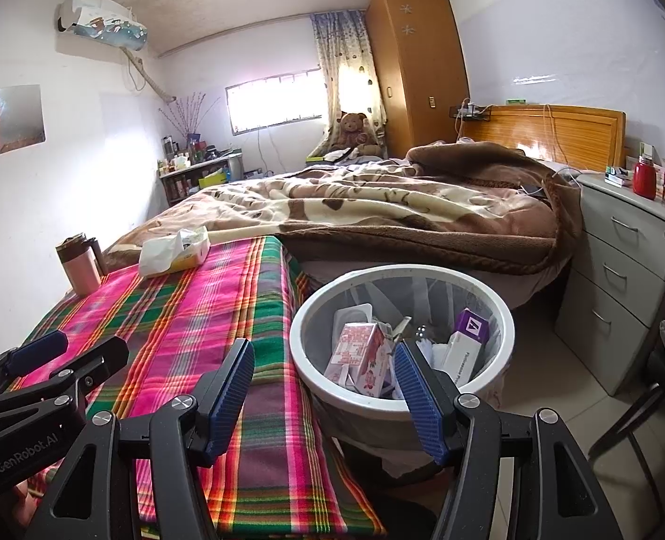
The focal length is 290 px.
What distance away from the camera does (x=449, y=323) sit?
0.38 m

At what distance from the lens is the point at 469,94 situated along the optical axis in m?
1.77

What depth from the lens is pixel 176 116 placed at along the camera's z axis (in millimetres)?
2326

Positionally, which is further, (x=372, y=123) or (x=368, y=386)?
(x=372, y=123)

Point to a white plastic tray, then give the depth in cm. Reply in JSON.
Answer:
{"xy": [349, 313], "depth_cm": 35.6}

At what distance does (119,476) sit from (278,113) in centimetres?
296.6

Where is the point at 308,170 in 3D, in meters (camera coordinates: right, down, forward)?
(-0.147, -0.621, 1.744)

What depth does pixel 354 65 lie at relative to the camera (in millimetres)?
2234

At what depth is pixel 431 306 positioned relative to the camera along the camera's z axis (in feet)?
1.27

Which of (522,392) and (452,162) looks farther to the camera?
(452,162)

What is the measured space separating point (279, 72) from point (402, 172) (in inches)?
80.47

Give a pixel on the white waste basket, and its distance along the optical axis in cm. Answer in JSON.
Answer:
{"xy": [509, 332], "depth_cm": 24.1}

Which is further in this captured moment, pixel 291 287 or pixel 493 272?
pixel 493 272

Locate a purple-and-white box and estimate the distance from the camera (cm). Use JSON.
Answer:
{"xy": [467, 342], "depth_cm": 28.8}

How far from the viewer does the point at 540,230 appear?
2.078 feet

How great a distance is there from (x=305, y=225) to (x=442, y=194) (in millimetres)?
470

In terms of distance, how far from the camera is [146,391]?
232 mm

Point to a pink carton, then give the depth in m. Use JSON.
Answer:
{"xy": [356, 351], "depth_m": 0.255}

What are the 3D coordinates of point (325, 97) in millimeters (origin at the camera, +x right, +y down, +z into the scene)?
(-48, -1650, 2421)

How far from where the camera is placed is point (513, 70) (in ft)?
3.89

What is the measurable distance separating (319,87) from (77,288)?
2695 mm
